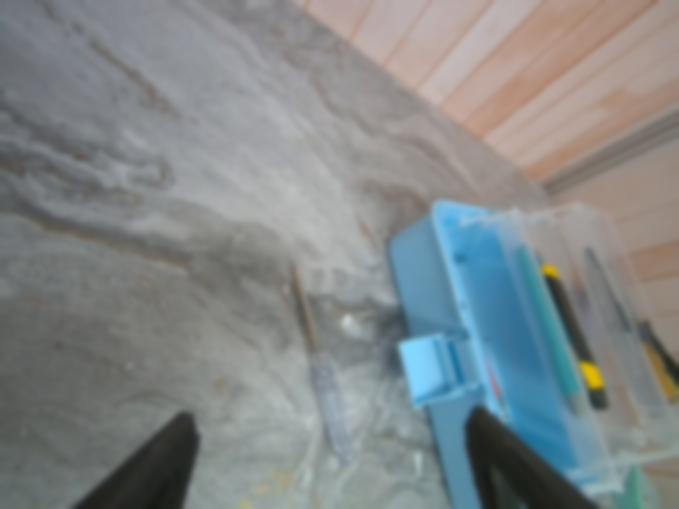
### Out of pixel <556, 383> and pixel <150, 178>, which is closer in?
Pixel <150, 178>.

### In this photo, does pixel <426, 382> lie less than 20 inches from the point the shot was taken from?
Yep.

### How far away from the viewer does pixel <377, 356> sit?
10.3 inches.

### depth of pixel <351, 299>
10.5 inches.

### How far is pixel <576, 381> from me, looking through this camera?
10.3 inches.

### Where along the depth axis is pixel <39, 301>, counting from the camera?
5.8 inches.

